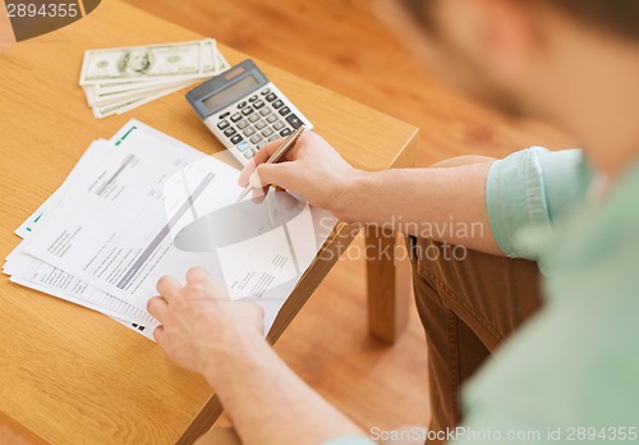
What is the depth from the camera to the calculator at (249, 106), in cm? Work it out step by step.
Edge pixels: (186, 95), (312, 126)
True size parallel to the image plane ≈ 16.6 cm
Size in the image = √((312 − 186)² + (126 − 95)²) = 130 px
Focal length ≈ 810 px
Depth = focal length × true size ÷ size in the image = 810 × 16.6 ÷ 130 = 103.4 cm
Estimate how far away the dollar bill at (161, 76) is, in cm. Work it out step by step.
Edge pixels: (80, 87), (221, 54)
True size parallel to the image plane ≈ 19.4 cm
Size in the image = √((221 − 80)² + (87 − 54)²) = 145 px
Depth = focal length × true size ÷ size in the image = 810 × 19.4 ÷ 145 = 108.4 cm
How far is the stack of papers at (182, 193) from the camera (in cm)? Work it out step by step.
Edge pixels: (54, 193), (285, 302)
True size parallel to the image plane ≈ 29.8 cm
Size in the image = √((285 − 54)² + (302 − 193)²) = 255 px
Depth = focal length × true size ÷ size in the image = 810 × 29.8 ÷ 255 = 94.7 cm
